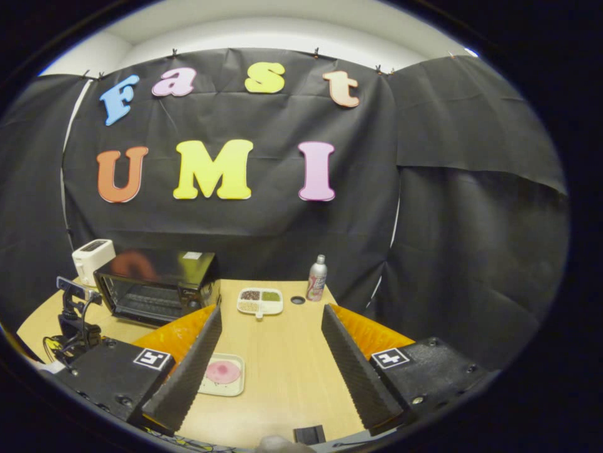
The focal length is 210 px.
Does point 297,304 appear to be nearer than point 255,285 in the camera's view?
Yes

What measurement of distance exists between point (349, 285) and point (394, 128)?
3.198 ft

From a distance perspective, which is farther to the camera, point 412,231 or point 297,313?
point 412,231

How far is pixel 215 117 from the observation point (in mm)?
702

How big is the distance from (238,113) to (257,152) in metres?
0.238

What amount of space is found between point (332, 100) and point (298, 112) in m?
0.211

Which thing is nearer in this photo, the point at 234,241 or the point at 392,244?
the point at 234,241

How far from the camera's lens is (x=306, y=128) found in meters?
0.801

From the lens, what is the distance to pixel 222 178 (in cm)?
77.0

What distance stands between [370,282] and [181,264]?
3.046 feet

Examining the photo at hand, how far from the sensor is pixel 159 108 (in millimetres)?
587

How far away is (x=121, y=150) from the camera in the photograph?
57.0cm

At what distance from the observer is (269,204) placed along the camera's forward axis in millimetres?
825

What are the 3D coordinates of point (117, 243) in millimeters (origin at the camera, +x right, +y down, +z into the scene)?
(-881, 91, 649)

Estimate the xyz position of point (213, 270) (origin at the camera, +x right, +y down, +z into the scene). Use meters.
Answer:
(-0.268, 0.155, 0.561)

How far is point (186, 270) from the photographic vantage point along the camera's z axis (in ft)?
1.489

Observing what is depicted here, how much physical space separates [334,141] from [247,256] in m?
0.710

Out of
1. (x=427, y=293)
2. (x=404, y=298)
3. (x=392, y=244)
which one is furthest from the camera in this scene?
(x=392, y=244)

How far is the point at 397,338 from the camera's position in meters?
0.090

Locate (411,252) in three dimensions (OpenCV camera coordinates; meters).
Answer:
(0.527, 0.132, 0.830)

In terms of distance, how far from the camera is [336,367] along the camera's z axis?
15.11 inches

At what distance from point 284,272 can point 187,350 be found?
2.767 feet

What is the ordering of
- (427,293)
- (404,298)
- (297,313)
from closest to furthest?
(297,313)
(427,293)
(404,298)
